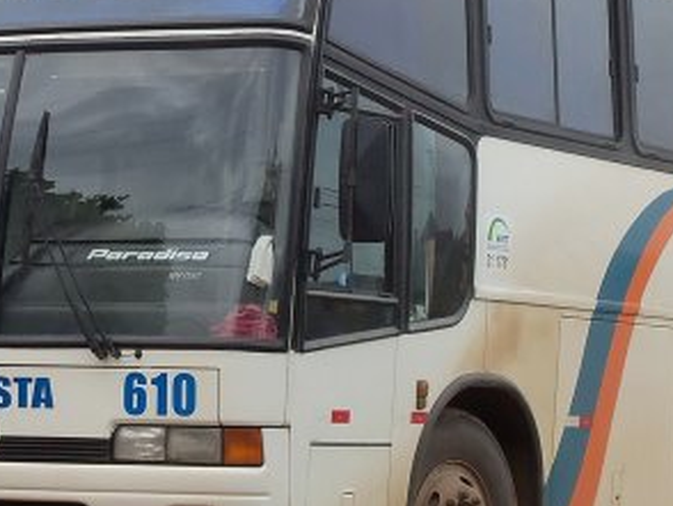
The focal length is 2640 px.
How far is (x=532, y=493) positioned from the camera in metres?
13.0

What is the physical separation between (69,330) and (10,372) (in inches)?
12.5

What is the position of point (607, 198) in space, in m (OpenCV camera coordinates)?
(1.41, -0.28, 13.69)

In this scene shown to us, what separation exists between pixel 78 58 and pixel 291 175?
121cm

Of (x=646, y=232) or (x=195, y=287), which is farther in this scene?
(x=646, y=232)

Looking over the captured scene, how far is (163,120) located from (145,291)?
0.75m

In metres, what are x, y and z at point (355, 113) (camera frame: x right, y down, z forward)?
(0.08, -0.59, 11.22)

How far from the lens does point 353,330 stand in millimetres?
11398

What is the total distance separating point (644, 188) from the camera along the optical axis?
14.1 metres

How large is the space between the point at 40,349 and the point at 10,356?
5.7 inches

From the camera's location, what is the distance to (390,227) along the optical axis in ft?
38.3

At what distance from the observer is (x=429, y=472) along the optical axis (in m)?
12.1

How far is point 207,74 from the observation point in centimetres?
1127

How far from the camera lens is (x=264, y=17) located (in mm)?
11300

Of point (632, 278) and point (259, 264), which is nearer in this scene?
point (259, 264)

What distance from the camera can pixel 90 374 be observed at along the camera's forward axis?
11.1m

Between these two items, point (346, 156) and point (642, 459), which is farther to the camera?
point (642, 459)

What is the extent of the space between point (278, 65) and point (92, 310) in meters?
1.29

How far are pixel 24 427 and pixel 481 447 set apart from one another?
240cm

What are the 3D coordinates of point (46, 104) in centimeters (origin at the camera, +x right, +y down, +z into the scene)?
(-126, -65, 1152)

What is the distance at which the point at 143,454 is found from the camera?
1101 centimetres
